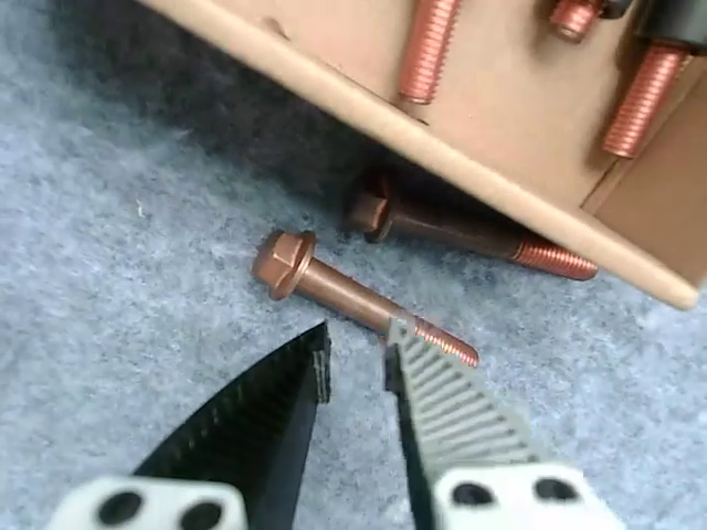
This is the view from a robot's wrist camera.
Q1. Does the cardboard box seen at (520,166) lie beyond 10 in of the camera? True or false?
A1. False.

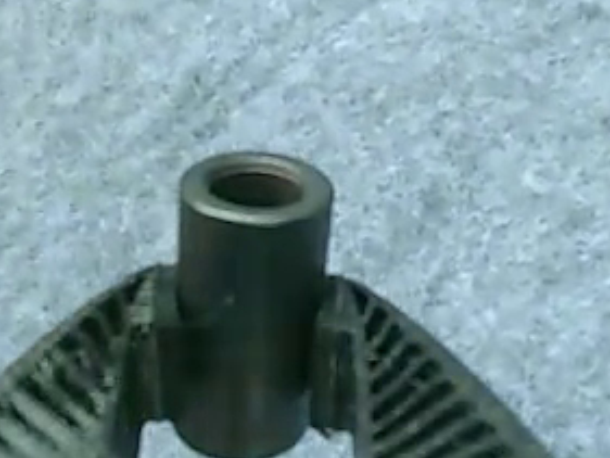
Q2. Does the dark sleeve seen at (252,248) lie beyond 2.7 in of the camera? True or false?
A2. True.

